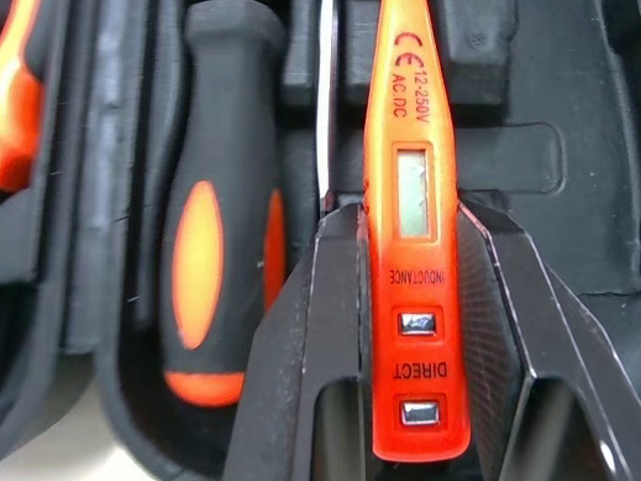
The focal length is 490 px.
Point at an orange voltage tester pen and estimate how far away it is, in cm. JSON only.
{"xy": [409, 181], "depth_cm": 9.2}
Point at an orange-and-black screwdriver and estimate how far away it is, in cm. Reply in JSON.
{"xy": [215, 255], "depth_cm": 9.5}
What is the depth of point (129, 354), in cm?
9.3
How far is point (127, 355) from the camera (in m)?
0.092
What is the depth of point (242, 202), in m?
0.101
